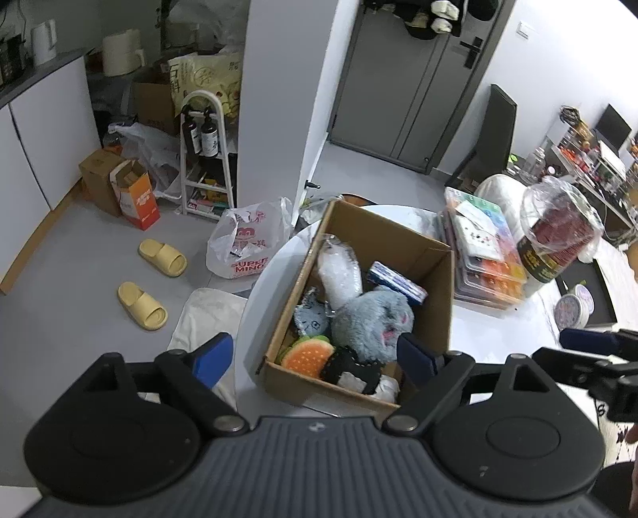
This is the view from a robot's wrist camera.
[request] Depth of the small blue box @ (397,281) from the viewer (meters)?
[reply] Close to 0.337 meters.
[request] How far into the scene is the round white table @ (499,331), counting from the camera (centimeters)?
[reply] 39.7 centimeters, roughly.
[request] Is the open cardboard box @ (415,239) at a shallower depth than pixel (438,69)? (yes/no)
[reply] Yes.
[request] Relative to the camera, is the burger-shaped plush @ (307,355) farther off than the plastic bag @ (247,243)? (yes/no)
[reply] No.
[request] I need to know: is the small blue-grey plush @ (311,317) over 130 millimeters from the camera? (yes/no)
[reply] Yes.
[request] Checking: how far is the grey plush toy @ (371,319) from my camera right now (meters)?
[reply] Roughly 0.283 meters from the viewpoint.
